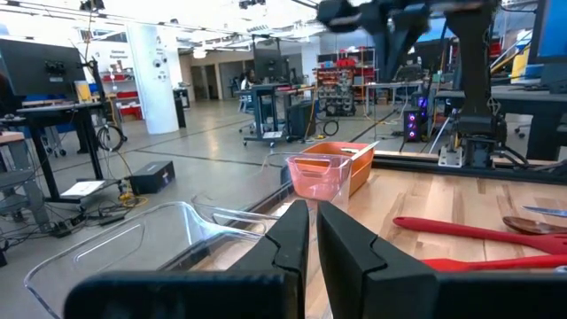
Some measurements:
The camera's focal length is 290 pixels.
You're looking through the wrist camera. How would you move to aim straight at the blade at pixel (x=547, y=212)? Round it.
33 cm to the right, then 13 cm down.
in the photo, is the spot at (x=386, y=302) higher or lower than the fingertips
Lower.
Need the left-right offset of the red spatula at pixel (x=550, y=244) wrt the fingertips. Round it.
28 cm to the right.
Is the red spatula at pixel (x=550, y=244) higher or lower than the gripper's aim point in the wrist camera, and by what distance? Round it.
13 cm down.
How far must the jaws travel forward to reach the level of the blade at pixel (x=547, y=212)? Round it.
Around 23 cm.
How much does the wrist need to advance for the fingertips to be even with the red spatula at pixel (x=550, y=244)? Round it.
Around 16 cm.
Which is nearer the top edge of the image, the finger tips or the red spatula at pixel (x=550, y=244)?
The finger tips.
